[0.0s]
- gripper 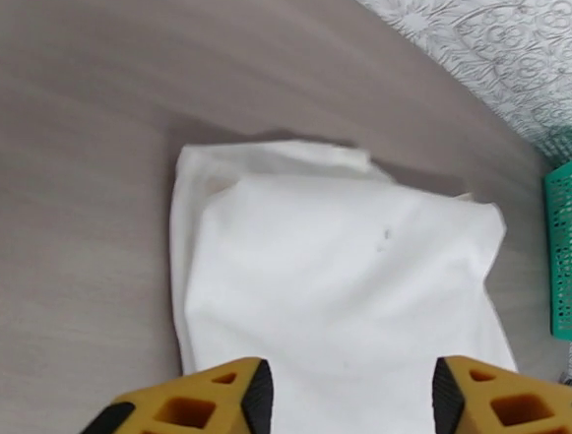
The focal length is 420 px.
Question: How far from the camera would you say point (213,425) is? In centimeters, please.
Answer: roughly 6.5 centimeters

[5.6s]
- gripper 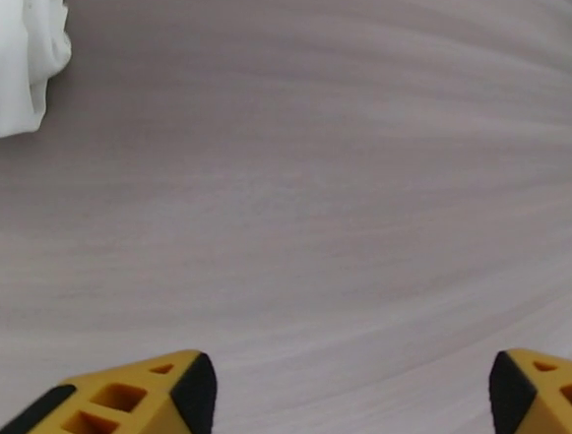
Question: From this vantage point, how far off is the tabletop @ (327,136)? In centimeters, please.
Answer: roughly 21.3 centimeters

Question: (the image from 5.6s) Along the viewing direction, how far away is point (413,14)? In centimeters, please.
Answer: roughly 24.2 centimeters

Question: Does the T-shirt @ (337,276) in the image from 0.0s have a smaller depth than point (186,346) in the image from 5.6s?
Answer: no

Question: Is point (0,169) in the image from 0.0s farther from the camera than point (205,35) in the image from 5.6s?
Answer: no

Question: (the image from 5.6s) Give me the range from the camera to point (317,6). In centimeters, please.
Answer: roughly 21.2 centimeters

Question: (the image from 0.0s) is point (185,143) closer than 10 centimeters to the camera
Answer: no

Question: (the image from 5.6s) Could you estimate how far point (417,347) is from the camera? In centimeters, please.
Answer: roughly 23.3 centimeters

